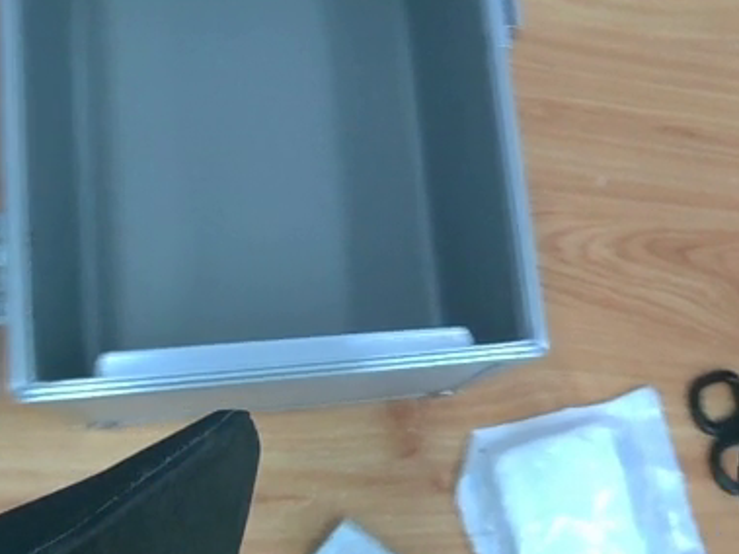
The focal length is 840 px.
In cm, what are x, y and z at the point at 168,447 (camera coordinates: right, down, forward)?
(-2.9, 2.5, 12.6)

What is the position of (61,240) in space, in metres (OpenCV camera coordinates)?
(-0.107, -0.012, 0.316)

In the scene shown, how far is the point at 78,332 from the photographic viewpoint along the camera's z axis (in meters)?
0.34

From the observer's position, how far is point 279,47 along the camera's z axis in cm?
40.8

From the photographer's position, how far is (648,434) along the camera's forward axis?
0.39m

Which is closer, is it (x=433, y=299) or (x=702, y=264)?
(x=433, y=299)

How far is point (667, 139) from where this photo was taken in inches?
17.15

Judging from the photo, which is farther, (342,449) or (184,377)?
(342,449)

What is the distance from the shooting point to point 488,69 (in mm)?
296

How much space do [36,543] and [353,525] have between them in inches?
11.10

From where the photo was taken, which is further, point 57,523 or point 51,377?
point 51,377

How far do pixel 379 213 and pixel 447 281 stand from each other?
46mm

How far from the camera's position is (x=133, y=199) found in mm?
379

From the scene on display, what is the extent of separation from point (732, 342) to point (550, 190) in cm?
12.3

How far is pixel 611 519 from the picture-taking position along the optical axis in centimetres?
36.5

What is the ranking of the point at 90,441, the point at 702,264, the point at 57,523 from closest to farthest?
the point at 57,523
the point at 90,441
the point at 702,264

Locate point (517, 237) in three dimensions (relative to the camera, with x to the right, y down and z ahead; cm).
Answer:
(5.0, -1.3, 28.0)

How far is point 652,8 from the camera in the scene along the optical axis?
17.87 inches

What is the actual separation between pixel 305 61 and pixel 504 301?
174 mm

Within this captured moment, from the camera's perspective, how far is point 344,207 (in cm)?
39.3

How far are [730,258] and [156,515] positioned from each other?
1.258 ft

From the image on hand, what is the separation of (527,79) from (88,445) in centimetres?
26.8

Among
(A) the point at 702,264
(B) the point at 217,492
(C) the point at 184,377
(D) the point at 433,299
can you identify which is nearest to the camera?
(B) the point at 217,492
